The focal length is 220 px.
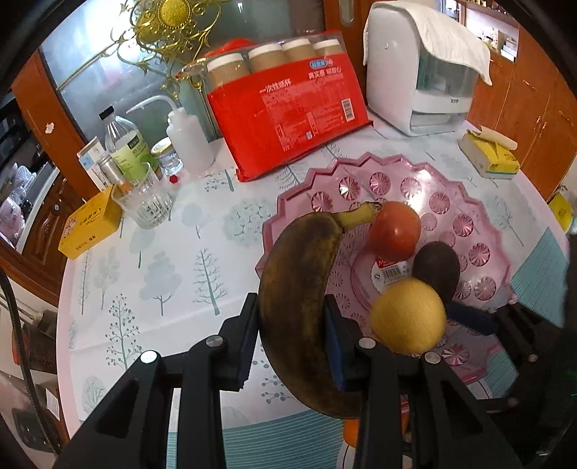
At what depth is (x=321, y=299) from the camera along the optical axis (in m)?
0.10

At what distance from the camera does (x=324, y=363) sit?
0.09m

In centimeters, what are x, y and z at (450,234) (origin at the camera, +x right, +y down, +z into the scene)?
(20.3, -1.3, 22.0)

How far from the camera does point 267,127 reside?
286 millimetres

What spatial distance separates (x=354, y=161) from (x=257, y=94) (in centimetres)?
16.2

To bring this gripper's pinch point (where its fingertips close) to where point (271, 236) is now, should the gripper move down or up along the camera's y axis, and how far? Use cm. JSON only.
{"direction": "up", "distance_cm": 4.2}

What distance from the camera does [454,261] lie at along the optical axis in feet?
0.58

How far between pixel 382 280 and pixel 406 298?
0.09 meters

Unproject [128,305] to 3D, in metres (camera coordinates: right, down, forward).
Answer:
(-0.231, 0.088, 0.254)

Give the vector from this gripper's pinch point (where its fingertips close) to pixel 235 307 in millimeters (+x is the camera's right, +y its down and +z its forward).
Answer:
(-59, 37, 110)

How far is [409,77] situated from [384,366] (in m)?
0.42

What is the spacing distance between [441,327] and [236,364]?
14.2cm

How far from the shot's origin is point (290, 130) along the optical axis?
0.30 meters

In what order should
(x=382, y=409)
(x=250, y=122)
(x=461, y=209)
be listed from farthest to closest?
(x=250, y=122)
(x=461, y=209)
(x=382, y=409)

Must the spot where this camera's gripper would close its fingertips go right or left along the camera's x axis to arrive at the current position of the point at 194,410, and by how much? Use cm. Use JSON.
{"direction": "left", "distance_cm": 2.6}

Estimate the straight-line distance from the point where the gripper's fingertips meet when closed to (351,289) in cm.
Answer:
12.4

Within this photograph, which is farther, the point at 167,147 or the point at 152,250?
the point at 167,147

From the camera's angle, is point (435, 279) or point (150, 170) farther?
point (150, 170)

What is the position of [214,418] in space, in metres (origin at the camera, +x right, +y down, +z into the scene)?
(-0.020, 0.048, 0.045)

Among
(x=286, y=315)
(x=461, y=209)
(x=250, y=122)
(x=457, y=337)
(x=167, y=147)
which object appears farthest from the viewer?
(x=167, y=147)

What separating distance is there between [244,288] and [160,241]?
0.17m

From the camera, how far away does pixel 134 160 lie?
1.043ft

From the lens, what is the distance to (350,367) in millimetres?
69

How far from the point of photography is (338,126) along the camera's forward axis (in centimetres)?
33.9

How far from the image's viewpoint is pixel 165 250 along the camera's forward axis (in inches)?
11.63

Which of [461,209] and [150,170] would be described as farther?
[150,170]

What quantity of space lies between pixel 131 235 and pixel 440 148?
62.5 cm
